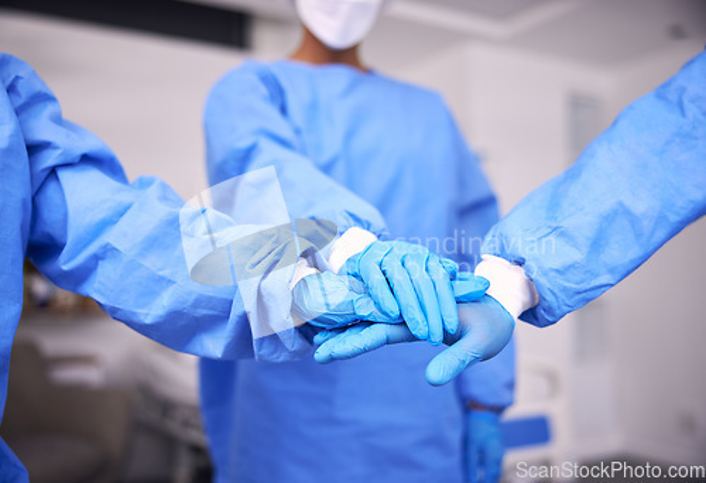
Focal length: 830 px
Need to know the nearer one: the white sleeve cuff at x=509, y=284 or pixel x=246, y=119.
Pretty sure it's the white sleeve cuff at x=509, y=284.

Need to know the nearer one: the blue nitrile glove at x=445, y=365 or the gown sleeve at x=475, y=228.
Pretty sure it's the blue nitrile glove.

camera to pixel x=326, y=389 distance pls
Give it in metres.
1.116 metres or so.

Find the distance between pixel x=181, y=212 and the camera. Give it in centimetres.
Estimated at 88.2 centimetres.

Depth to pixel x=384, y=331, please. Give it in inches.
Its depth is about 31.7 inches.

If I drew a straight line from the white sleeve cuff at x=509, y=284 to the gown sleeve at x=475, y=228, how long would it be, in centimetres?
Roughly 45.4 centimetres in a straight line.

